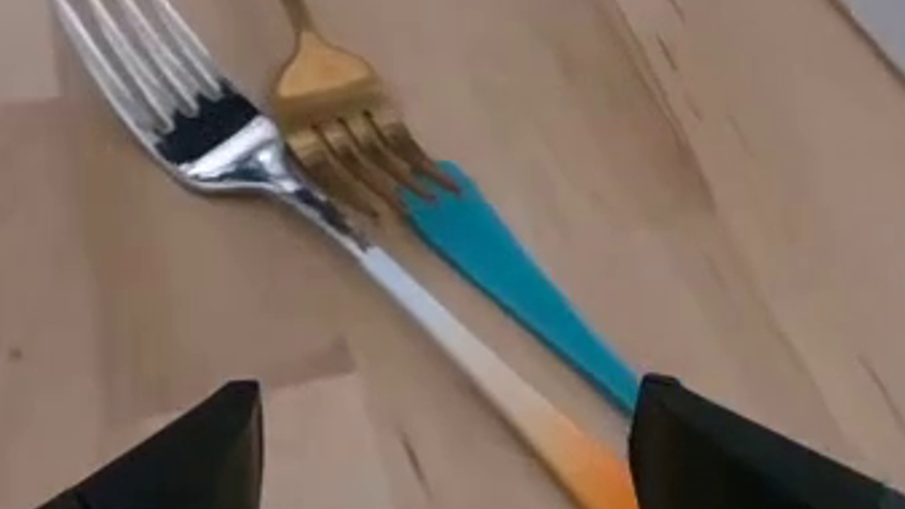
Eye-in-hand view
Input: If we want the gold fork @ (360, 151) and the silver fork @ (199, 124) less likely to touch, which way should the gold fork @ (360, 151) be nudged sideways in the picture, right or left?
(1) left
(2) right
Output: 2
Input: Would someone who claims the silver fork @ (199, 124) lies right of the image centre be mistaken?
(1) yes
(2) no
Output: 1
